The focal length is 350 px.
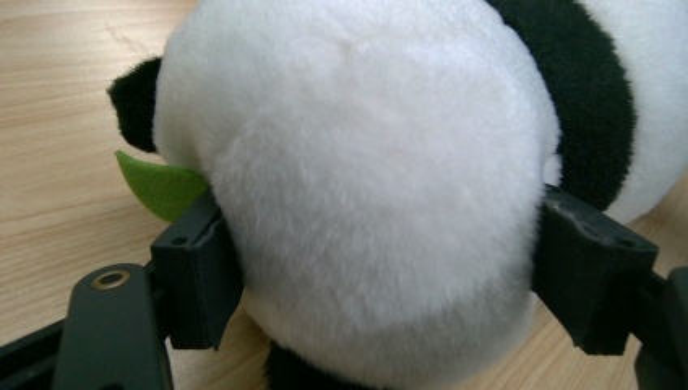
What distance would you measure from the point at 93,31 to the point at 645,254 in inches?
10.44

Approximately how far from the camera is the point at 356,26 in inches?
2.85

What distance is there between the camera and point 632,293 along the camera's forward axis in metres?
0.063

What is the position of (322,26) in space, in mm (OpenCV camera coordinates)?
(-5, -35, 72)

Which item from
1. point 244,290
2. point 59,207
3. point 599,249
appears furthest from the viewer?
point 59,207

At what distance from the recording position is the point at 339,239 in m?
0.071

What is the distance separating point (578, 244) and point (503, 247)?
13 mm

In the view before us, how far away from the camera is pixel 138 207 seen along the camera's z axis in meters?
0.148

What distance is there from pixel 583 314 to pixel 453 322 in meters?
0.024

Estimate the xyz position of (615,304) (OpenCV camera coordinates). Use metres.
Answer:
(0.050, 0.020, 0.064)

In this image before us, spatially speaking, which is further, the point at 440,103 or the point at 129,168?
the point at 129,168

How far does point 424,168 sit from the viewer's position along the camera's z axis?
0.219ft

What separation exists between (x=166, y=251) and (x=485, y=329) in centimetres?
6.7

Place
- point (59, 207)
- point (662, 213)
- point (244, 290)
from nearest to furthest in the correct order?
point (244, 290) < point (59, 207) < point (662, 213)

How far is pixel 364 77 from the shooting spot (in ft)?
0.226

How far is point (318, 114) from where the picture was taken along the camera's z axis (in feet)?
0.227

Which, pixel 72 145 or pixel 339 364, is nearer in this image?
pixel 339 364

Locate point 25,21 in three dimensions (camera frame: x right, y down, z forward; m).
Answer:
(-0.174, -0.094, 0.191)

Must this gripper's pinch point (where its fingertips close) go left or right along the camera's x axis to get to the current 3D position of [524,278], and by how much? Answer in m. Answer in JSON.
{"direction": "right", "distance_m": 0.030}

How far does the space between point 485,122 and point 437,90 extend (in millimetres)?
12

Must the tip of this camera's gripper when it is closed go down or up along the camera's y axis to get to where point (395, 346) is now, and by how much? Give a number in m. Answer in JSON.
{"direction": "down", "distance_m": 0.023}

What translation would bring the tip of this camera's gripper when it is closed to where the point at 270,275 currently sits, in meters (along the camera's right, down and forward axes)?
(-0.028, 0.012, -0.027)

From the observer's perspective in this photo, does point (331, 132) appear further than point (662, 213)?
No

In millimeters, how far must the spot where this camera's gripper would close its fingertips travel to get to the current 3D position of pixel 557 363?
123

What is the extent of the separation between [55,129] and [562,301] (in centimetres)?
20.2

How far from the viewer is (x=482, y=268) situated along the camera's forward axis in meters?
0.071

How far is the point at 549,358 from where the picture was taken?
0.162 metres
